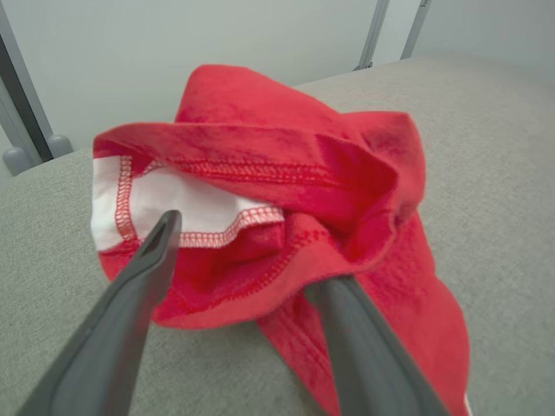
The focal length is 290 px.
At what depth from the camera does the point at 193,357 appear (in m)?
0.153

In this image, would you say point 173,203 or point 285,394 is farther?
point 285,394

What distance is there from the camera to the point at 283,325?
15.8cm

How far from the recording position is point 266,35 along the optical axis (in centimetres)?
72.4

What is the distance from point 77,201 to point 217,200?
0.205m

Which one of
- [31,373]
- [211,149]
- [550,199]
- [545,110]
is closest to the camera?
[211,149]

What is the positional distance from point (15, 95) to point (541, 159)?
77.2cm

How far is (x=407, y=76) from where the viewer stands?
581mm

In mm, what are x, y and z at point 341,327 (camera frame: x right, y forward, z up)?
(15, 70, -29)

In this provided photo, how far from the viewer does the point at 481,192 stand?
0.289 metres

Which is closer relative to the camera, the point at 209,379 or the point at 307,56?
the point at 209,379

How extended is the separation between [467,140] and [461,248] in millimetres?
191

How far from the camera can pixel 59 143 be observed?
50.7cm

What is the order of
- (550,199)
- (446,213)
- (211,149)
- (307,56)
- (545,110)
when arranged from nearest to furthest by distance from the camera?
(211,149), (446,213), (550,199), (545,110), (307,56)

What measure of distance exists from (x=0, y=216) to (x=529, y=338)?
424mm

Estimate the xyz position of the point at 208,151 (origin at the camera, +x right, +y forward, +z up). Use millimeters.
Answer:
(-24, 97, 20)

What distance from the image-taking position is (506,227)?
260 millimetres

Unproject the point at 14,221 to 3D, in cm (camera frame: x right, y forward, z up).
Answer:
(-23.5, 22.0, -1.2)

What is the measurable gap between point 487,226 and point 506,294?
2.63 inches

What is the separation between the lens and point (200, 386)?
144mm

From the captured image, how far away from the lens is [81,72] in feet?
1.552

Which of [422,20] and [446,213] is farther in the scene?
[422,20]

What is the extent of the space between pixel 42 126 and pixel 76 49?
156mm
